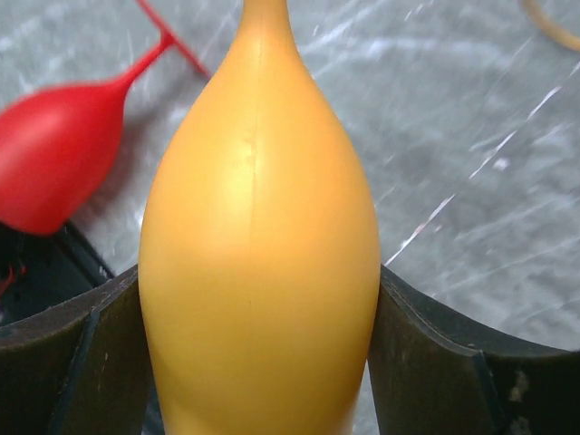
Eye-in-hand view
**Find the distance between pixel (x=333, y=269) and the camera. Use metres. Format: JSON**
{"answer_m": 0.092}

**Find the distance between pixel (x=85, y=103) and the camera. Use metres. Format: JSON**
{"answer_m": 0.262}

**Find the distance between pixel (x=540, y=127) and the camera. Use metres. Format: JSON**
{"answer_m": 0.268}

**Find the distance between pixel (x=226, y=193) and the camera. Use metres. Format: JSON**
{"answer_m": 0.087}

